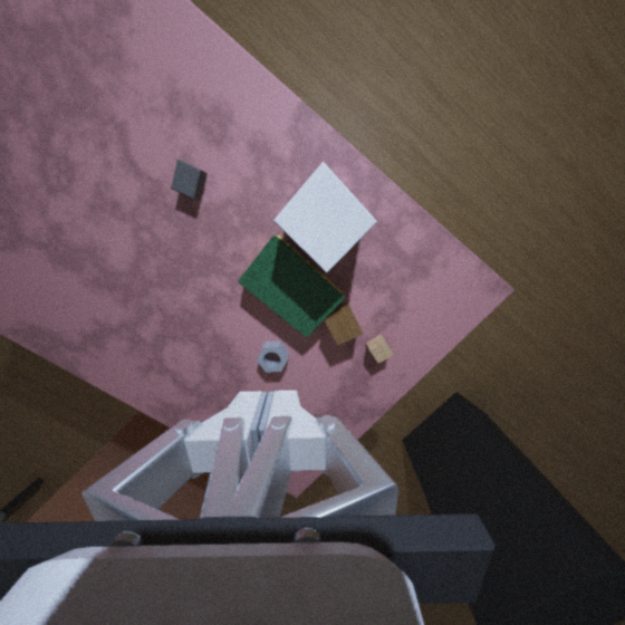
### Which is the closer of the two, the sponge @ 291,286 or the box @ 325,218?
box

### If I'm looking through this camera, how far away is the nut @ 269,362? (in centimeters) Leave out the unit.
34.7

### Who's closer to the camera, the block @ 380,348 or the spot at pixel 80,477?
block @ 380,348

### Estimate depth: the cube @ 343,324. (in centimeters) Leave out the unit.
29.7

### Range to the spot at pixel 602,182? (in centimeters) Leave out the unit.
107.5

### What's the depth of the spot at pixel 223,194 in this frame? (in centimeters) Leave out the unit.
28.8

